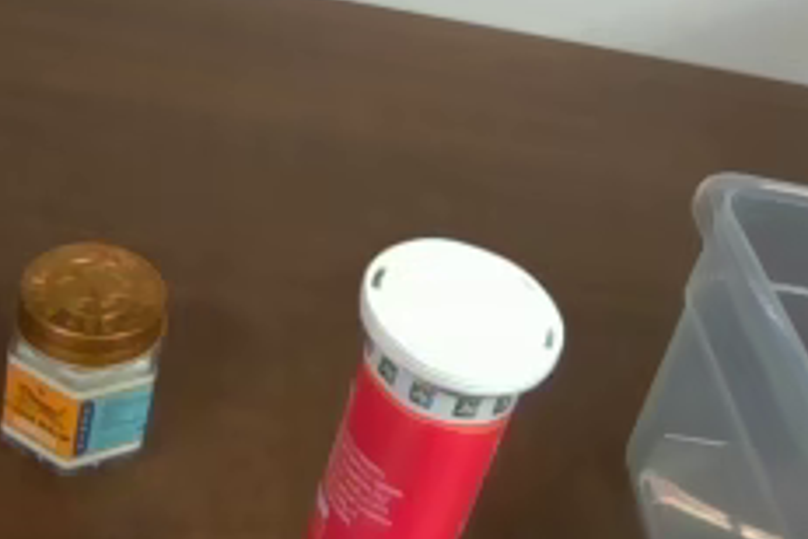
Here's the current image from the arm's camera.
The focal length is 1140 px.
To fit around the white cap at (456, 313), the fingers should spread 3 centimetres.
